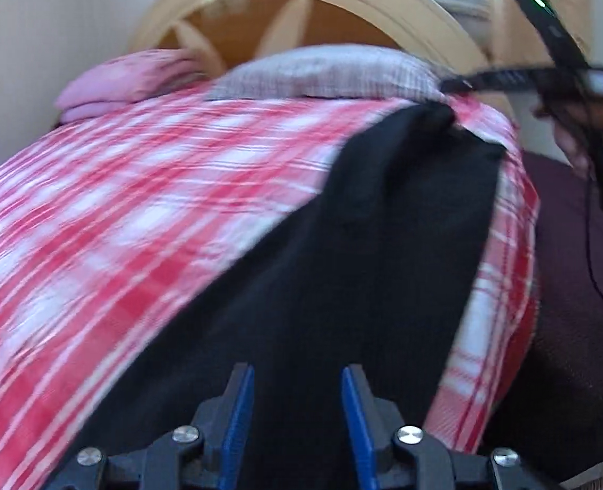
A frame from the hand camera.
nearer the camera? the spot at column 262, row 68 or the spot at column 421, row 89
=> the spot at column 421, row 89
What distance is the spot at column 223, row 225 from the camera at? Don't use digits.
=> three hundred two millimetres
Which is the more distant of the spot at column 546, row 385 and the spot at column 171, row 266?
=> the spot at column 171, row 266
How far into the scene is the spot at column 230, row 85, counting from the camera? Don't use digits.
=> eight hundred eleven millimetres
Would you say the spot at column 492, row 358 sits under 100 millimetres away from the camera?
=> no
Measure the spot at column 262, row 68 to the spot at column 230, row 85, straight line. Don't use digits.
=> one hundred one millimetres
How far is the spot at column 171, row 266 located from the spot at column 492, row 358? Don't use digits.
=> two hundred fifty-eight millimetres
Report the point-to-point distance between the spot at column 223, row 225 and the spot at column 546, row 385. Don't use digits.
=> three hundred ten millimetres
